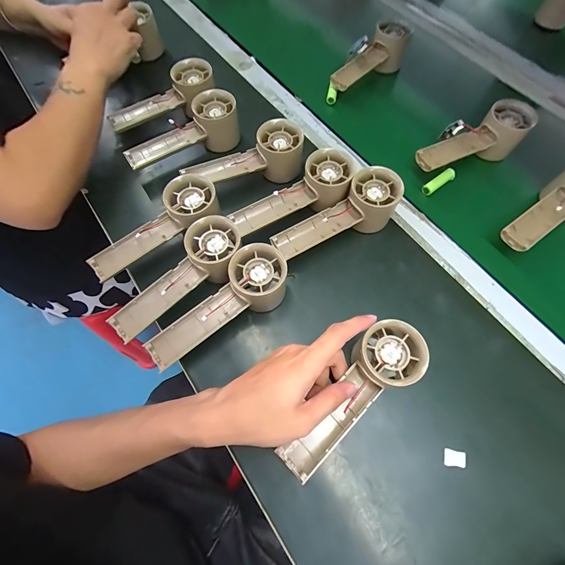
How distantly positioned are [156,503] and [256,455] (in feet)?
0.672

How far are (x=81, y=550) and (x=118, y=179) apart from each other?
0.421m

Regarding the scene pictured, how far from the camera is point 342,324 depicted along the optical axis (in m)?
0.257

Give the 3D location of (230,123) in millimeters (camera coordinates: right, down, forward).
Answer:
(-68, -209, 391)

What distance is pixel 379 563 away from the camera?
0.799ft

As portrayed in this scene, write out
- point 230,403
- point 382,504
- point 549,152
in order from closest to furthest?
point 230,403
point 382,504
point 549,152

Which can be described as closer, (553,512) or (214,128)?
(553,512)

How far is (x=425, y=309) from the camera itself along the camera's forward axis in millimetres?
333

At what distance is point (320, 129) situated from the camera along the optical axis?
0.446 m

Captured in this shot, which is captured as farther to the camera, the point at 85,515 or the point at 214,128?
the point at 214,128

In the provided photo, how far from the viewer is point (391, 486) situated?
26.6 centimetres

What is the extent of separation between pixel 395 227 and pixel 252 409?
276 mm

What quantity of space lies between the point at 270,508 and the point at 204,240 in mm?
258

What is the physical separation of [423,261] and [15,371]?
203.3cm

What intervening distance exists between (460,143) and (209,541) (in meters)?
0.623

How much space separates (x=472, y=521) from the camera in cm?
25.4

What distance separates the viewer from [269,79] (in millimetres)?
492

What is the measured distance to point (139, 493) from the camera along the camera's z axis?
0.359 metres

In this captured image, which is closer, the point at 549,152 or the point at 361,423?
the point at 361,423

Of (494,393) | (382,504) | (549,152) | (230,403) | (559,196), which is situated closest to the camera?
(230,403)

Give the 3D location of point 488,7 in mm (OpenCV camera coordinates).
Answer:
(527, -703, 763)

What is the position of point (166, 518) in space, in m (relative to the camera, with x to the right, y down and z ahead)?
(-0.142, 0.289, 0.365)

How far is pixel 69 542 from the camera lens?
0.944 feet
